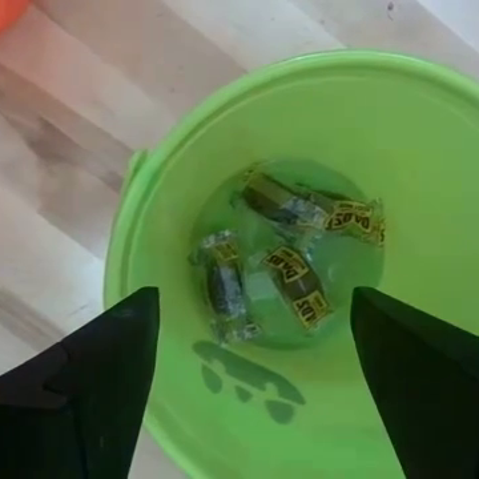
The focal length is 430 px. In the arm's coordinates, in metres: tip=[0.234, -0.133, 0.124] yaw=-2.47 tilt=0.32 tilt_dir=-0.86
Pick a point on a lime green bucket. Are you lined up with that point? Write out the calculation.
Lime green bucket: pixel (467, 200)
Spot straight below the gripper: (249, 264)
Error right in the image ~ 0.078 m
Error up in the image ~ 0.031 m
Image right, in the arm's axes = (cos(yaw), sin(yaw)) = (cos(-2.47), sin(-2.47)) = (-0.783, -0.622)
Image up, in the arm's axes = (-sin(yaw), cos(yaw)) = (0.622, -0.783)
Move = error right * image right + error up * image up = 0.078 * (-0.783, -0.622) + 0.031 * (0.622, -0.783) = (-0.042, -0.073) m
Target = tip + move = (0.234, -0.133) + (-0.042, -0.073) = (0.192, -0.206) m
Distance to move = sqrt((-0.042)**2 + (-0.073)**2) = 0.084 m
Lined up (within 0.02 m)? 0.084 >= 0.02, so no
